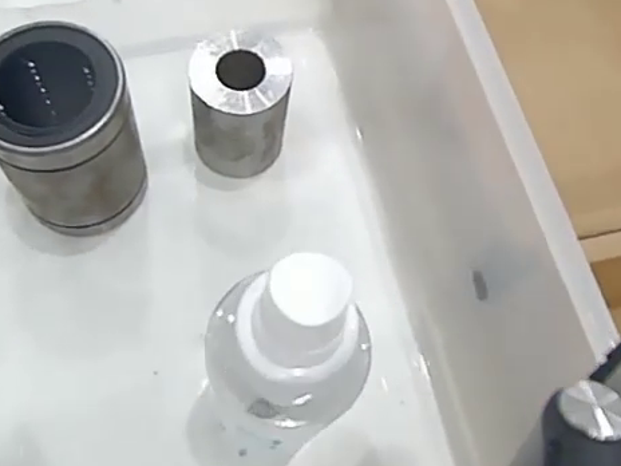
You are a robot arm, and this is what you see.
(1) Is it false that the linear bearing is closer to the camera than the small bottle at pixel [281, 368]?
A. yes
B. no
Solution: A
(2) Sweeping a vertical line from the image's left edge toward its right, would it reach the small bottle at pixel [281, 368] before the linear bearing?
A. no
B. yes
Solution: A
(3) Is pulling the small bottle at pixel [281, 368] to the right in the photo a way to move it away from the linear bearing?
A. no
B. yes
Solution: B
